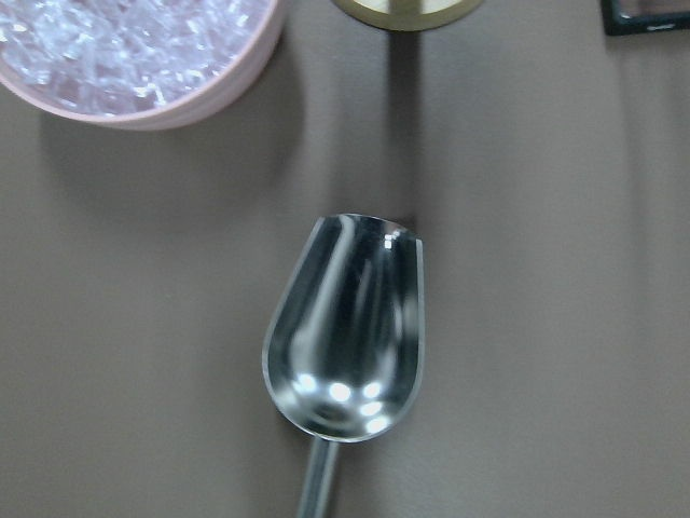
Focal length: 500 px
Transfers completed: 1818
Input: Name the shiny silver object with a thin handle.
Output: A metal scoop.
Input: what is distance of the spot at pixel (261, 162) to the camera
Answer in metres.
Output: 0.36 m
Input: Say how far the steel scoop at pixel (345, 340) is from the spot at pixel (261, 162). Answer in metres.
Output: 0.14 m
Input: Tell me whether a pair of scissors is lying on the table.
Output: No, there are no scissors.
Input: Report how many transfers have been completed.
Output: 1818 transfers have been completed.
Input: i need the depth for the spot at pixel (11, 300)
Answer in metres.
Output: 0.37 m
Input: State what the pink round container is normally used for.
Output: It is normally used for holding loose items or food.
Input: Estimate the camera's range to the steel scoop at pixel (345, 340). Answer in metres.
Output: 0.32 m
